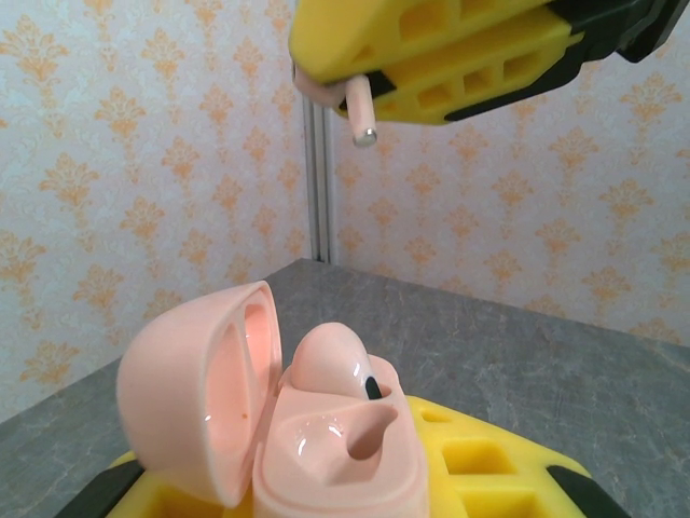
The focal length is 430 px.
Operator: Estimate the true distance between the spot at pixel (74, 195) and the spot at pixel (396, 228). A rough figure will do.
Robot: 49 centimetres
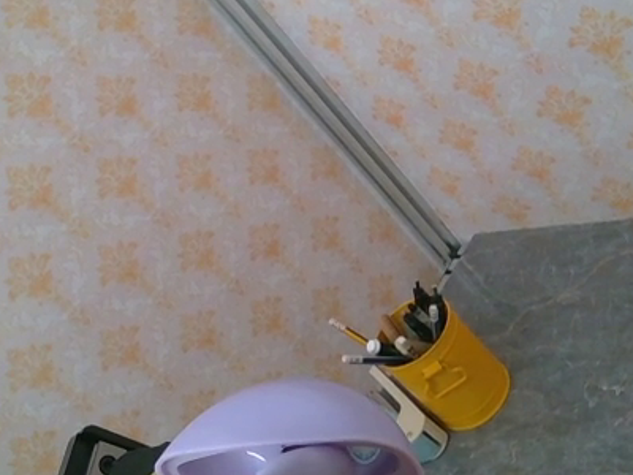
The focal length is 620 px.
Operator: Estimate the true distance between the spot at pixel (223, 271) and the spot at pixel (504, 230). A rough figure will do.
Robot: 38 centimetres
